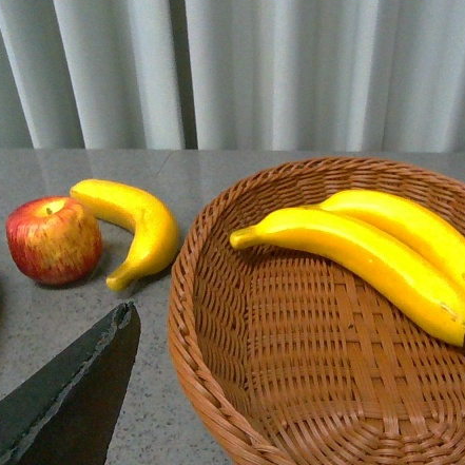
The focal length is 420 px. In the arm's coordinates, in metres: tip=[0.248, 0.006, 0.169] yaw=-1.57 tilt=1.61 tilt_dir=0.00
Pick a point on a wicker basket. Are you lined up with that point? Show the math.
Wicker basket: pixel (302, 369)
Where the gripper would land if lowered straight down: below the picture
Offset right in the picture ≈ 0.014 m
Offset up in the picture ≈ 0.116 m
Picture right, in the arm's axes = (cos(yaw), sin(yaw)) = (cos(-1.57), sin(-1.57)) = (0.001, -1.000)
Picture up, in the arm's axes = (-sin(yaw), cos(yaw)) = (1.000, 0.001)
Move = offset right · picture right + offset up · picture up = 0.014 · (0.001, -1.000) + 0.116 · (1.000, 0.001) = (0.116, -0.014) m
Target = tip + move = (0.248, 0.006) + (0.116, -0.014) = (0.364, -0.008) m
Distance to move = √(0.116² + (-0.014)²) = 0.117 m
Lined up (within 0.02 m)? 0.117 ≥ 0.02, so no
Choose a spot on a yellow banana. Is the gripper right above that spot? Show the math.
Yellow banana: pixel (412, 223)
Where the gripper would land if lowered straight down: below the picture
Offset right in the picture ≈ 0.116 m
Offset up in the picture ≈ 0.231 m
Picture right, in the arm's axes = (cos(yaw), sin(yaw)) = (cos(-1.57), sin(-1.57)) = (0.001, -1.000)
Picture up, in the arm's axes = (-sin(yaw), cos(yaw)) = (1.000, 0.001)
Move = offset right · picture right + offset up · picture up = 0.116 · (0.001, -1.000) + 0.231 · (1.000, 0.001) = (0.231, -0.116) m
Target = tip + move = (0.248, 0.006) + (0.231, -0.116) = (0.479, -0.110) m
Distance to move = √(0.231² + (-0.116)²) = 0.258 m
Lined up (within 0.02 m)? 0.258 ≥ 0.02, so no
